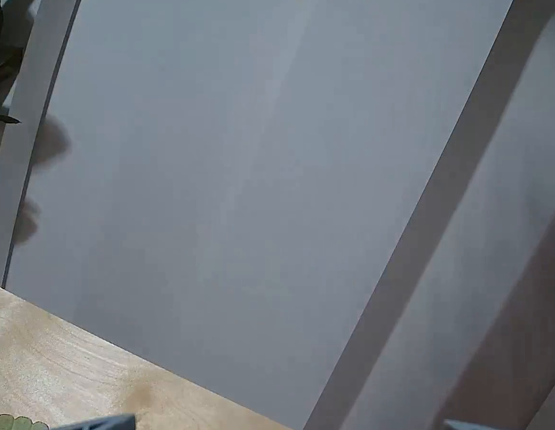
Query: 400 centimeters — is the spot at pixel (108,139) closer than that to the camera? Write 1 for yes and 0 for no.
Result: 1
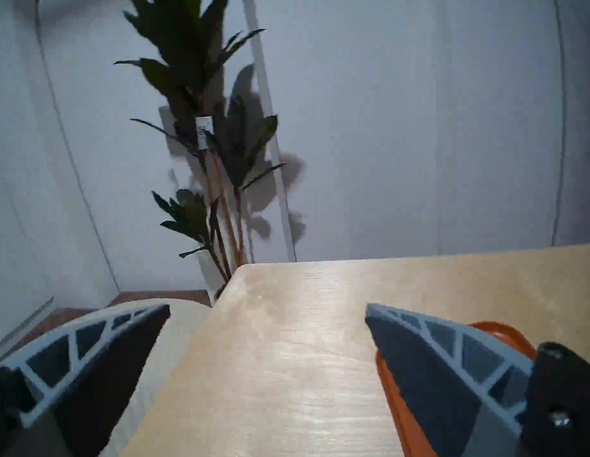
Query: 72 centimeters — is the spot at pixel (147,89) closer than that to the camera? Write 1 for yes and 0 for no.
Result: 0
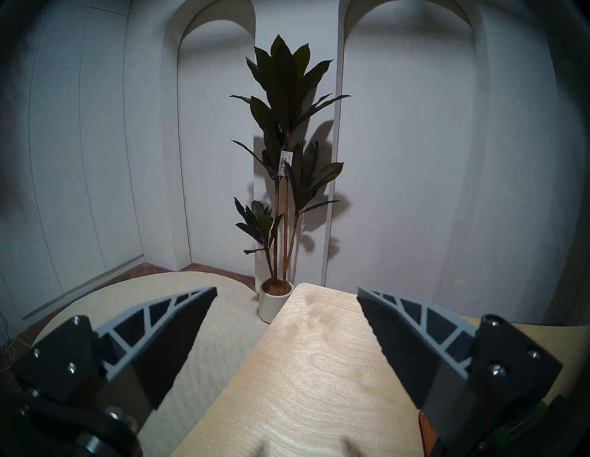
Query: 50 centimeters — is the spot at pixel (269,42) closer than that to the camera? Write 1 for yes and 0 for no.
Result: 0
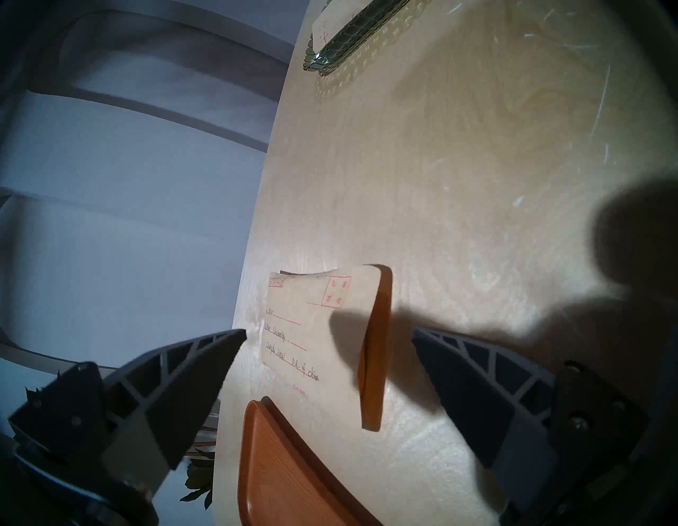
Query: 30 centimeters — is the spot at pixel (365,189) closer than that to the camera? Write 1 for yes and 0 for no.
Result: 1
